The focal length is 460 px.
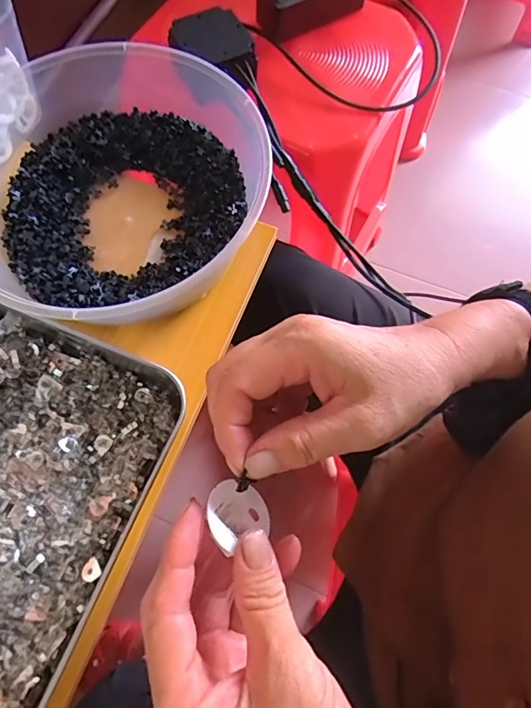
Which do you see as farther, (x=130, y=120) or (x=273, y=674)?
(x=130, y=120)

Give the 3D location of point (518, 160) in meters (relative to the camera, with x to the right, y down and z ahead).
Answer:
(0.831, -0.640, 1.478)

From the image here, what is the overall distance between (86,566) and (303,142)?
42.9 centimetres

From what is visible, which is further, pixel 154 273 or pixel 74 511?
pixel 154 273

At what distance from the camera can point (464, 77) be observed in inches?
45.69

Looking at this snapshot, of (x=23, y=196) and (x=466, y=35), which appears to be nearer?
(x=23, y=196)

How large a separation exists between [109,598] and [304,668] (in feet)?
0.573

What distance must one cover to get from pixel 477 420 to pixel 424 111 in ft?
3.138

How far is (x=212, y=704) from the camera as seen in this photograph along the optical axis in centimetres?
18.6

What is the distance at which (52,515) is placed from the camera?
315 mm

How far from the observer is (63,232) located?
1.218ft

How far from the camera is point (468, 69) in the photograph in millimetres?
1158

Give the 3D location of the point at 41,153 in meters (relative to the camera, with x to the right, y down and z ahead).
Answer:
(-0.196, -0.176, 0.377)

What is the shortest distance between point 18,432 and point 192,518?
0.190 m

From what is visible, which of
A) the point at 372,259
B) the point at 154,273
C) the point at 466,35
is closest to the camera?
the point at 154,273

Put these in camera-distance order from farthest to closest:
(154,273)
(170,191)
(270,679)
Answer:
1. (170,191)
2. (154,273)
3. (270,679)

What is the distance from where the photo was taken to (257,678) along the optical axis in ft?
0.617

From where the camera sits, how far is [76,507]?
31.7 cm

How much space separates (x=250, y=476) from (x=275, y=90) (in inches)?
17.65

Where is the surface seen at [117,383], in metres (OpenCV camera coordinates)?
(-0.108, 0.020, 0.332)

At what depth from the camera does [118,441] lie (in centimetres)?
32.6

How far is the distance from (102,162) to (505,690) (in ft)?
1.427

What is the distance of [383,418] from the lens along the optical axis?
204 mm
